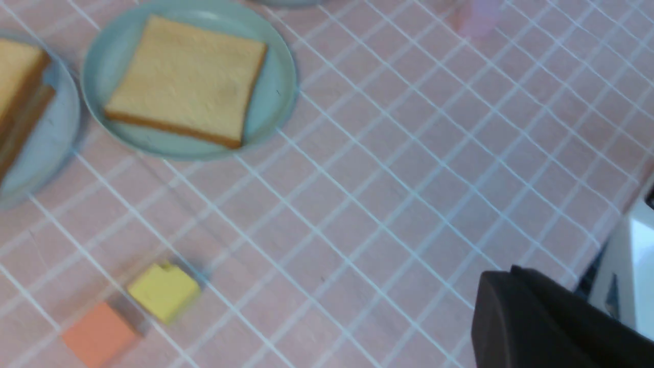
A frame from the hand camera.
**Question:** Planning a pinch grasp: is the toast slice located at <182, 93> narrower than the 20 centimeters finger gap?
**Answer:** Yes

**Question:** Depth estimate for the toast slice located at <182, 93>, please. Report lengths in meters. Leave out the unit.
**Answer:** 0.423

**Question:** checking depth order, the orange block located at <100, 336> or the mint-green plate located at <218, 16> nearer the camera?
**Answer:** orange block

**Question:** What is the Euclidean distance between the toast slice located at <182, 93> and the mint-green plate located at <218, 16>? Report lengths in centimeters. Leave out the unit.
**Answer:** 13.8

